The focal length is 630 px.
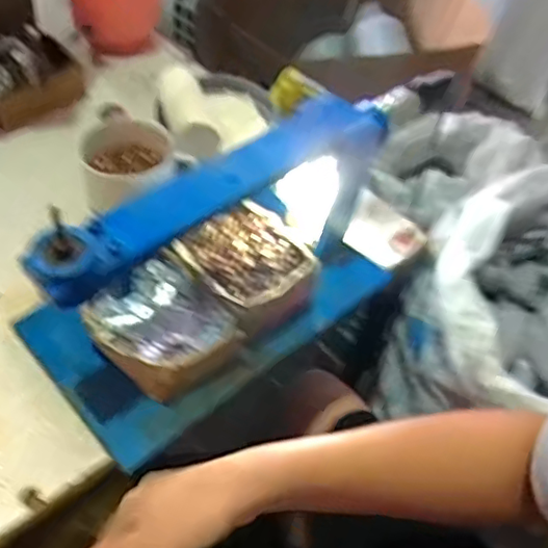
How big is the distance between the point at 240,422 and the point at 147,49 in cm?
63.4

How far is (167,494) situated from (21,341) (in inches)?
11.12

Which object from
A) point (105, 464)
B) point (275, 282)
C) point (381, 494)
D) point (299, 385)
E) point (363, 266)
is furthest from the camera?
point (299, 385)

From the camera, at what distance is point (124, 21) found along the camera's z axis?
98.5cm

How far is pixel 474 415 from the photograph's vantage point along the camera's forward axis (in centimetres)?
46.2

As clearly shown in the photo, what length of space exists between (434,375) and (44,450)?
0.429 metres

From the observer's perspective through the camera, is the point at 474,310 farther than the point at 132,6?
No

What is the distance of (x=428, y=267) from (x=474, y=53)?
2.517 ft

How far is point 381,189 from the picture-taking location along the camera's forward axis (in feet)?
3.406

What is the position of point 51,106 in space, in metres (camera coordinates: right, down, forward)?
(-0.301, -0.226, 0.826)

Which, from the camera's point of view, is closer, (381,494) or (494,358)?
(381,494)

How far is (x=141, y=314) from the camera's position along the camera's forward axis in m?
0.607

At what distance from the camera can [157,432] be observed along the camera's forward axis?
0.554 metres

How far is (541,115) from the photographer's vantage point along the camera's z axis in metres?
2.124

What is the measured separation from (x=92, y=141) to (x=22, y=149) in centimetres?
12.2

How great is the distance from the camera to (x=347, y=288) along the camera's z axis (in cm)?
69.5

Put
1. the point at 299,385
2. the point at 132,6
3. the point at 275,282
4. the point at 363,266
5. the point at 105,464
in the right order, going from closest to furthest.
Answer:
the point at 105,464, the point at 275,282, the point at 363,266, the point at 299,385, the point at 132,6

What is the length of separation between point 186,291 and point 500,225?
0.371m

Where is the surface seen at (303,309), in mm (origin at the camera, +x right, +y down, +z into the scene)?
(29, 37, 667)

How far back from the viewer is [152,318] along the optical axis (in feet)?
1.989

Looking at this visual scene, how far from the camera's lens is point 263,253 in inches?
25.46

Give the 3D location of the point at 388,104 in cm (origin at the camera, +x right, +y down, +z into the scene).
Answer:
(12.0, -18.0, 68.3)

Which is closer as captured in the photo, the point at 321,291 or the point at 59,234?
the point at 59,234
